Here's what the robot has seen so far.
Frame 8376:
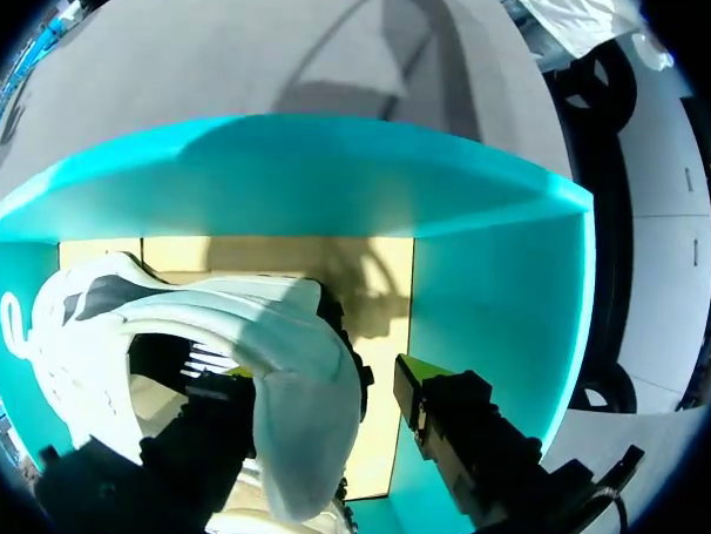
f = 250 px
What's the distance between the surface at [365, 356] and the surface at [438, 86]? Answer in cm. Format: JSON {"result_cm": 25.5}
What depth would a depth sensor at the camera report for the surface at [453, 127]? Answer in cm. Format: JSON {"result_cm": 19.1}
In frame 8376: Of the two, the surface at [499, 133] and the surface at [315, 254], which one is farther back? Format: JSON {"result": "surface at [499, 133]"}
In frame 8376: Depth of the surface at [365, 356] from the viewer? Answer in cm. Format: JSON {"result_cm": 17.9}
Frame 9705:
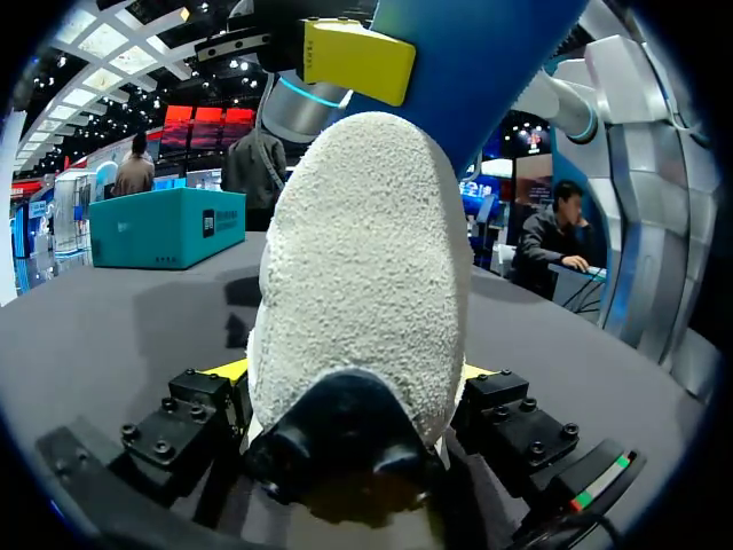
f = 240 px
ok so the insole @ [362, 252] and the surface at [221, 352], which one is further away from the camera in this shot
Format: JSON {"result": "surface at [221, 352]"}
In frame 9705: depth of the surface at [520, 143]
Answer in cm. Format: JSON {"result_cm": 326.6}
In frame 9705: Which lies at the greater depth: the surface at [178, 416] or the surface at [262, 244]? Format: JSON {"result": "surface at [262, 244]"}
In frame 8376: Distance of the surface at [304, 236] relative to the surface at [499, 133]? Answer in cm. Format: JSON {"result_cm": 22.6}
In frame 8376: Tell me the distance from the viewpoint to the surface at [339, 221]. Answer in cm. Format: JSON {"result_cm": 10.8}
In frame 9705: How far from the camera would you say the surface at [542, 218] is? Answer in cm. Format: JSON {"result_cm": 112.1}
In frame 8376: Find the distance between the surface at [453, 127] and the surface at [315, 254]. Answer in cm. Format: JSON {"result_cm": 17.0}
